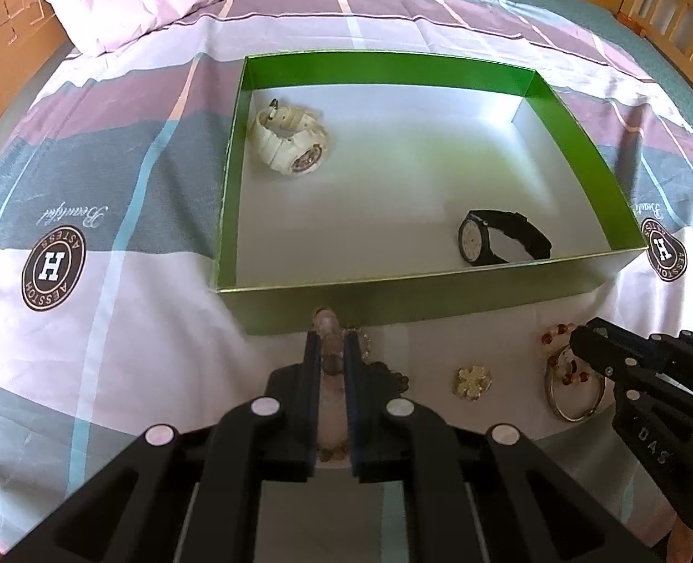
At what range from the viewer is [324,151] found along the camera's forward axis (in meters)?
0.25

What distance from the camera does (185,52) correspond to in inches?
13.75

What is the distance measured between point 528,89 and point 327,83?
0.21m

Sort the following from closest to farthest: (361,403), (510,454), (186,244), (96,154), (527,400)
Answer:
(510,454)
(361,403)
(527,400)
(186,244)
(96,154)

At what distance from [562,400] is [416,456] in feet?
0.67

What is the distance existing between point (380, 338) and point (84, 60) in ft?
2.05

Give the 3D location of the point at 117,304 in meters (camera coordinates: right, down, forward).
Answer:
(-0.166, 0.020, 0.208)

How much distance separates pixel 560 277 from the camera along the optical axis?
185 mm

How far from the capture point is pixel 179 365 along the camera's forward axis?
0.644ft

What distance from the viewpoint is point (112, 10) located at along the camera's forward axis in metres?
0.31

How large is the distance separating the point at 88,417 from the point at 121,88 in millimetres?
388

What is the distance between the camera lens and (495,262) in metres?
0.22

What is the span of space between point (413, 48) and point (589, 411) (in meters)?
0.46

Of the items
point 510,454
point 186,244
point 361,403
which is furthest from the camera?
point 186,244

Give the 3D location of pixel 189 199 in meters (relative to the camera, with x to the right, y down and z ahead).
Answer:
(-0.126, -0.064, 0.248)

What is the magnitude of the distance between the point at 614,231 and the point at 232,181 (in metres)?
0.28

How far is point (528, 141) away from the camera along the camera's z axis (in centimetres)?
29.8

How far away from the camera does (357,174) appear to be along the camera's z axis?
267 mm

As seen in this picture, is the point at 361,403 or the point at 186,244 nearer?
the point at 361,403

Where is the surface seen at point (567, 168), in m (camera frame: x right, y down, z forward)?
(0.201, -0.096, 0.248)

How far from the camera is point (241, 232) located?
0.779 ft

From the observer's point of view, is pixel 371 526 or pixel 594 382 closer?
pixel 371 526

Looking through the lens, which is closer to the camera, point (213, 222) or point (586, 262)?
point (586, 262)
